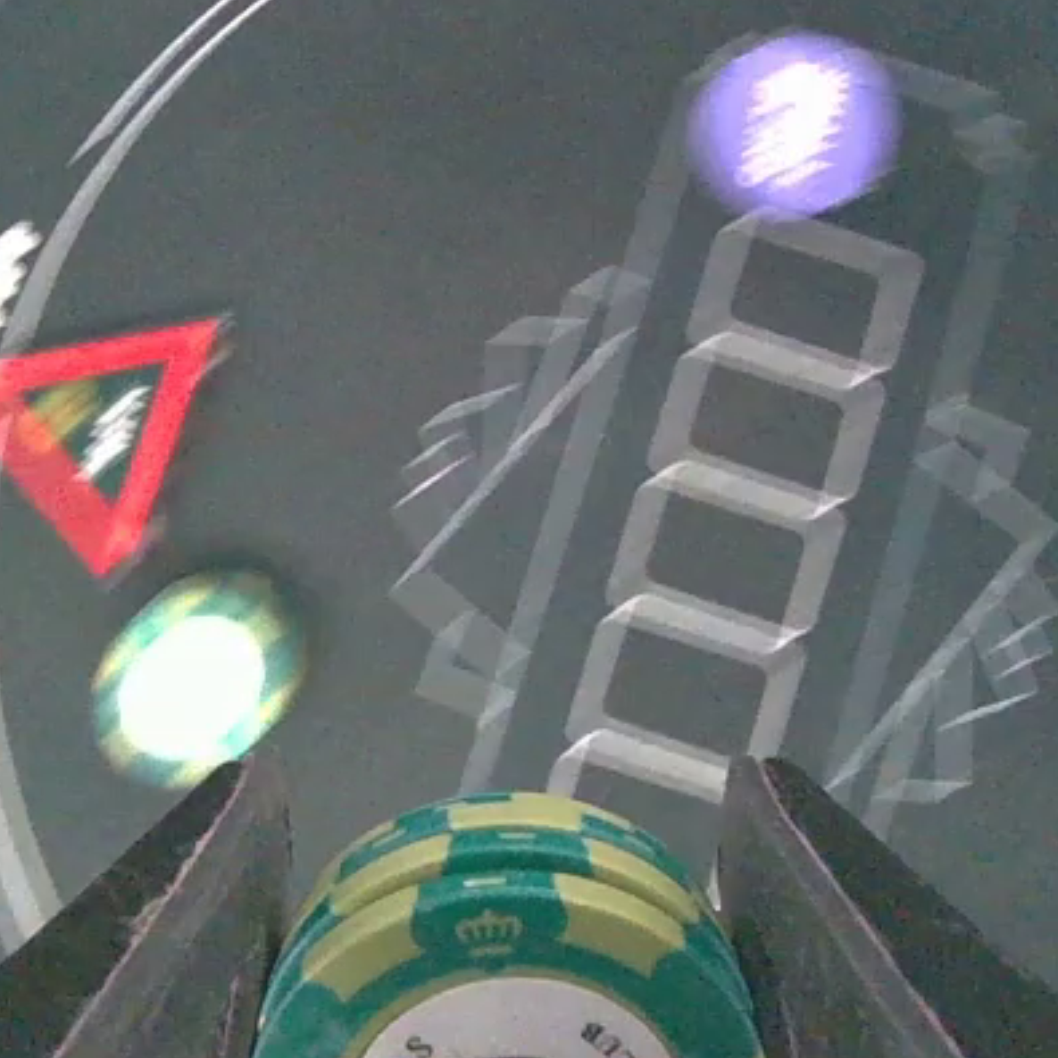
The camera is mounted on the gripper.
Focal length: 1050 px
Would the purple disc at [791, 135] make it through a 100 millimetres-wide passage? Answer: yep
